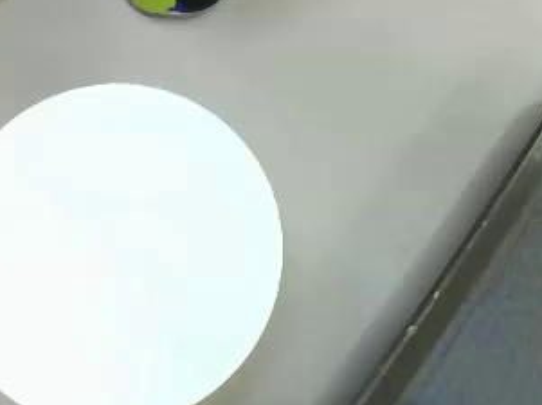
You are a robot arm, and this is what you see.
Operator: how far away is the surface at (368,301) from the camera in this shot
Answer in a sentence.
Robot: The surface at (368,301) appears at a camera distance of 255 millimeters.
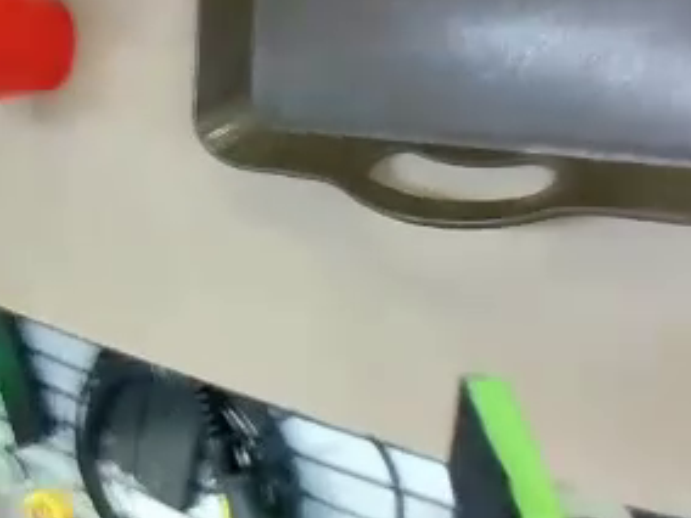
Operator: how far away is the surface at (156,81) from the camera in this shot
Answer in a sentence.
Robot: The surface at (156,81) appears at a camera distance of 485 millimeters.
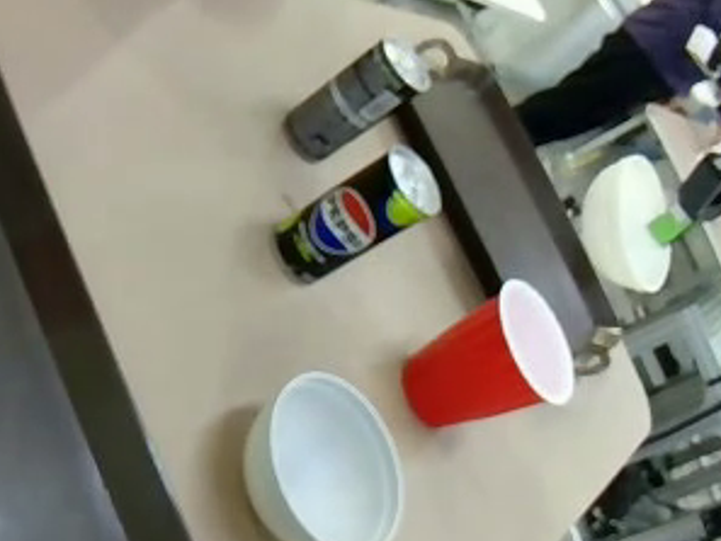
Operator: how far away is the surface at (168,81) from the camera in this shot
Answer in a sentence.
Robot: The surface at (168,81) appears at a camera distance of 660 millimeters.
